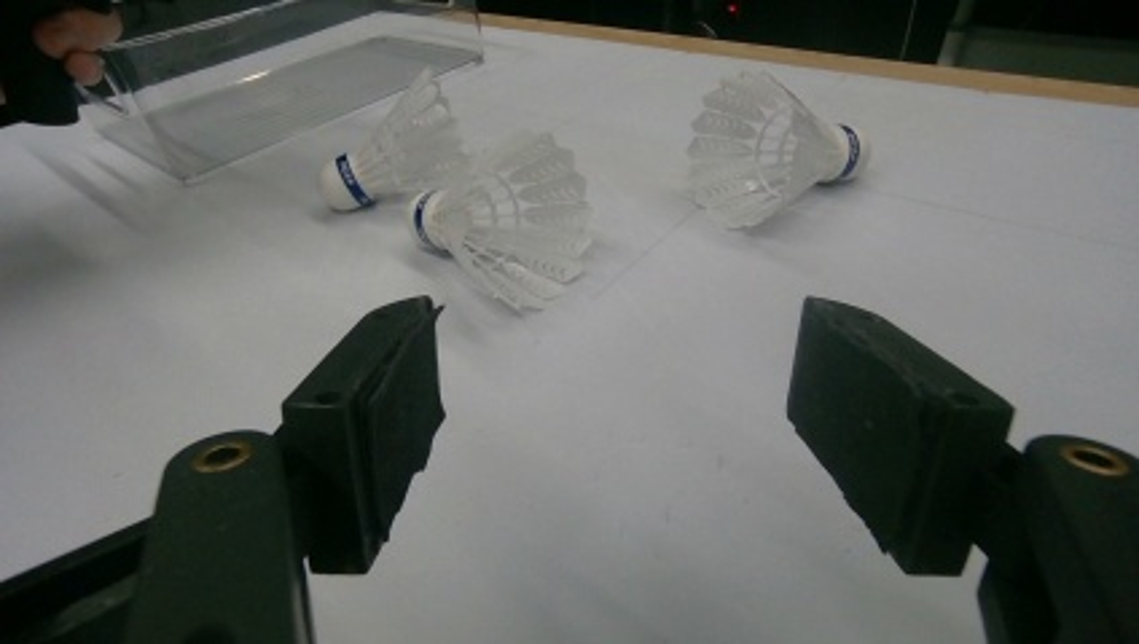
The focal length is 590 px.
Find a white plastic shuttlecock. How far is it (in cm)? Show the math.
Position in the image: (769, 151)
Opposite edges: (725, 226), (801, 106)
Span in pixels = sqrt((801 - 725)^2 + (226 - 106)^2) = 142 px
Real span ≈ 5.5 cm
Depth = focal length * real span / span in pixels = 590 * 5.5 / 142 = 22.9 cm
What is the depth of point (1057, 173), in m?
0.263
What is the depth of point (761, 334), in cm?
20.1
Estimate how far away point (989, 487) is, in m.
0.070
